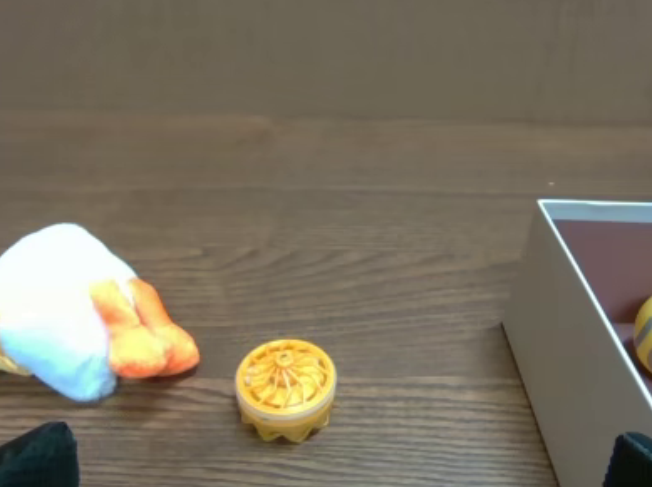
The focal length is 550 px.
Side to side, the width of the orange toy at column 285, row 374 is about 5 cm.
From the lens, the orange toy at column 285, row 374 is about 28 cm away.
